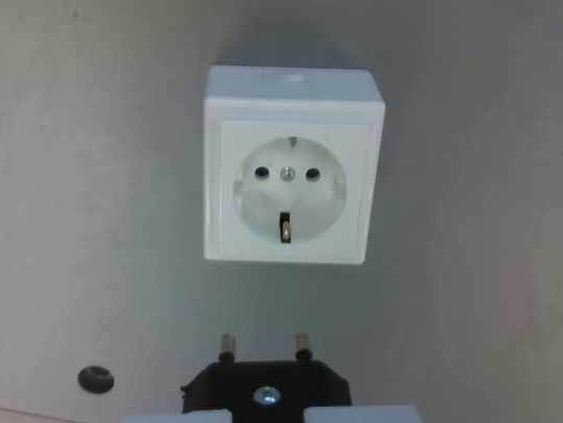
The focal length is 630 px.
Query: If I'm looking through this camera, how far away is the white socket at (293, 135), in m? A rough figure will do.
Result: approximately 0.21 metres
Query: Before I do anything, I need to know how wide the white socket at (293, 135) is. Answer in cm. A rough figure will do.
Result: approximately 6 centimetres
